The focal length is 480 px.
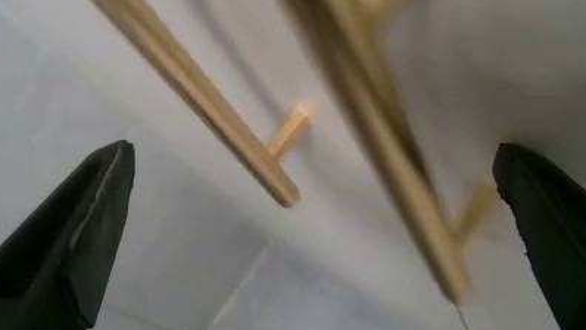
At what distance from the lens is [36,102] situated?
0.481 m

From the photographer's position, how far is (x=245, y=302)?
2.728 ft

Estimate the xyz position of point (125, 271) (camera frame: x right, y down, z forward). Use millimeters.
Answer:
(-230, 147, 660)

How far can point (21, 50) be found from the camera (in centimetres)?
45.3

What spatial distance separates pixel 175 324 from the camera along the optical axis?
2.508 feet

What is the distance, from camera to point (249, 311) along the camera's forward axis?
0.821 m

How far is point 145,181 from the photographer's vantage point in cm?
61.3

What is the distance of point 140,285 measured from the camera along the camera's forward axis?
0.688 metres

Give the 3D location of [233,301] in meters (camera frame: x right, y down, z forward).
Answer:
(-0.104, 0.237, 0.840)

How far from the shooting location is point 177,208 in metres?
0.669

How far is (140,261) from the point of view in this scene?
0.671 m
